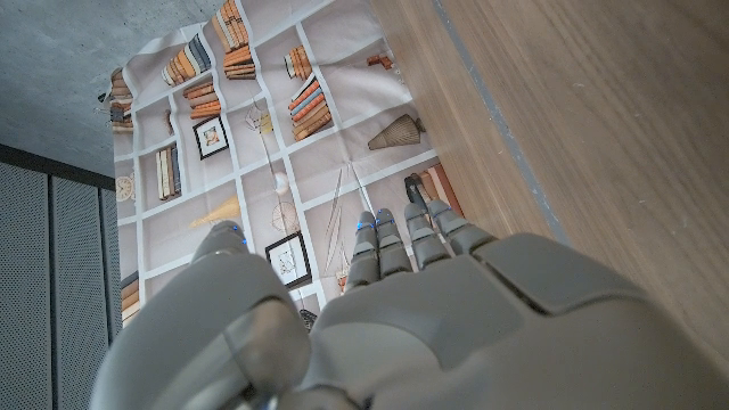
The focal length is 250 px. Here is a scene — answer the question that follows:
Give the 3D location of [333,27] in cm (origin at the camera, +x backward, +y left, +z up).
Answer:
(-70.3, 7.2, 46.9)

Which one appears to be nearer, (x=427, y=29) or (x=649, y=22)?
(x=649, y=22)

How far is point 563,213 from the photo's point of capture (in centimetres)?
23.8

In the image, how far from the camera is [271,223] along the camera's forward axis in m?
0.61

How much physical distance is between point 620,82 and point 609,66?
11mm

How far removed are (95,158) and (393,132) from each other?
4.989 feet

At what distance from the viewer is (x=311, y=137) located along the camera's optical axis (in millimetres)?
639

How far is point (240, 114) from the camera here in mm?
711

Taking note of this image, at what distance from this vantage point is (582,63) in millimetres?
169

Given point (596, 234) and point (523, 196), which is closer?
point (596, 234)

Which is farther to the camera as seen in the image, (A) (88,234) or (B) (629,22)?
(A) (88,234)

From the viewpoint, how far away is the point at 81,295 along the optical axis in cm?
109.9

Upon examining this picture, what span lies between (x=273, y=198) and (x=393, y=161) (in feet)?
0.99

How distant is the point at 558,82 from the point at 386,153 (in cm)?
40.6

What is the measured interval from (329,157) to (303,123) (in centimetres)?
12.1

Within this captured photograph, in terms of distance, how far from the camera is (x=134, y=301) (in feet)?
2.08

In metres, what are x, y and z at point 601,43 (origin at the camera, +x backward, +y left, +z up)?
(-0.153, -0.147, 0.093)

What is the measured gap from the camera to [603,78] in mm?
160

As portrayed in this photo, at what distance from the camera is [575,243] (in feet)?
0.77

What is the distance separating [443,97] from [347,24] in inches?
17.30

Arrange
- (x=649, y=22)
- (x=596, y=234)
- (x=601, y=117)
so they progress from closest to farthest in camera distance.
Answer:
1. (x=649, y=22)
2. (x=601, y=117)
3. (x=596, y=234)

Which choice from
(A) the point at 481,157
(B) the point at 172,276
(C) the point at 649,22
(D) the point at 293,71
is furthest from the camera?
(D) the point at 293,71

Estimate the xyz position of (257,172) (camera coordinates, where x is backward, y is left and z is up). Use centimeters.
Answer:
(-65.0, 25.9, 9.3)
